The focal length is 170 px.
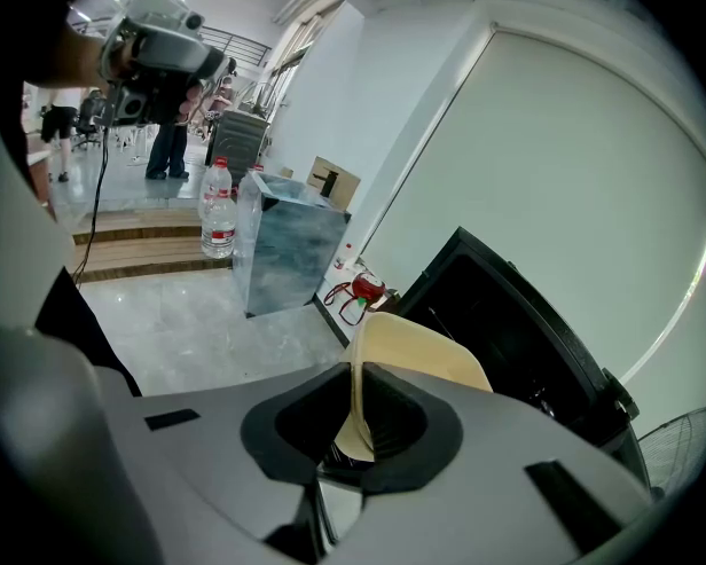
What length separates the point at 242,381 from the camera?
0.804 metres

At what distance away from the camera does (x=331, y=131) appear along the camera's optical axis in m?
1.131

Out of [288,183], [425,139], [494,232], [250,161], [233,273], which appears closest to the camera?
[494,232]

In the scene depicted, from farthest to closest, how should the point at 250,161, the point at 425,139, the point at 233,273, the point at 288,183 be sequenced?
the point at 250,161 > the point at 233,273 > the point at 288,183 > the point at 425,139

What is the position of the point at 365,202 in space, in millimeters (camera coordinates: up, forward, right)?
(501, 1024, 74)

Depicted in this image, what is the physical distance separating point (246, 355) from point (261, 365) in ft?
0.351

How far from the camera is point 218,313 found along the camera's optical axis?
1008mm

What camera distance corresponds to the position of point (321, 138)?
1218 mm

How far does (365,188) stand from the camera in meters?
0.993

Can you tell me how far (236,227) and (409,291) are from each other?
1303mm

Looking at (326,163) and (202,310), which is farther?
(326,163)

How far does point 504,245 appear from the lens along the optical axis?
0.730 metres

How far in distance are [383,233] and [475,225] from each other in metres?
0.607

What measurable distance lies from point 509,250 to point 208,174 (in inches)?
84.19

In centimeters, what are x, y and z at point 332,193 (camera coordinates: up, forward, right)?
(61.3, 111.1, -13.9)

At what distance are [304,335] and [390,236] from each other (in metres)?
0.942

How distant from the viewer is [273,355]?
1.004 m

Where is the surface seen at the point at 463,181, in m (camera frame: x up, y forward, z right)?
(0.582, 0.813, 0.634)

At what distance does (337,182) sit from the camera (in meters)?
1.075

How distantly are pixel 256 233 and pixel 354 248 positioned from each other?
700 millimetres

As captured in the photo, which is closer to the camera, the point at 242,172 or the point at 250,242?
the point at 250,242

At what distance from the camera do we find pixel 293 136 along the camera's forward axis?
4.977ft

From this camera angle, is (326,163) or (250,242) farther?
(326,163)
